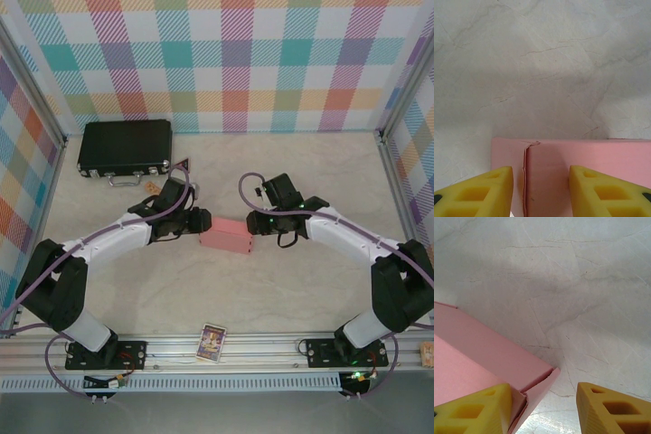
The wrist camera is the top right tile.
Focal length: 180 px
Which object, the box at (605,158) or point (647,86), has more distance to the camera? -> Point (647,86).
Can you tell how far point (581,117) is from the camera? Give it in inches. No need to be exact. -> 9in.
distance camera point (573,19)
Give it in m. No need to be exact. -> 0.23m.
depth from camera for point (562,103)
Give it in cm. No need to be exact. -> 21cm.
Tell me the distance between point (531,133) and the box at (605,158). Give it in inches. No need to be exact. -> 4in.
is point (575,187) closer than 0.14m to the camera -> Yes.
